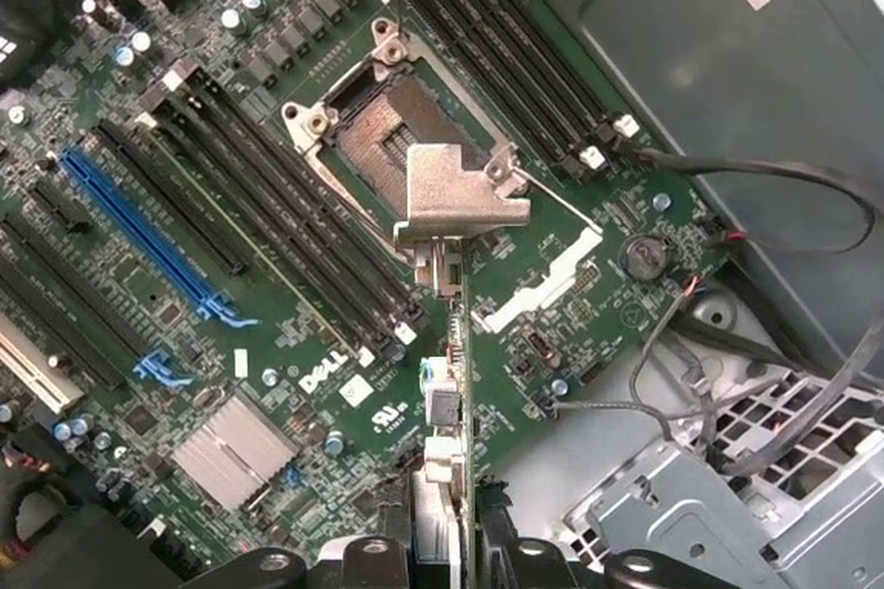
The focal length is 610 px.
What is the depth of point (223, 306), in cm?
27.6
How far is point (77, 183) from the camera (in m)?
0.28
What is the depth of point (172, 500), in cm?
29.9
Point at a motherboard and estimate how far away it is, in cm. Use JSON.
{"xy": [203, 243], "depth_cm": 27.8}
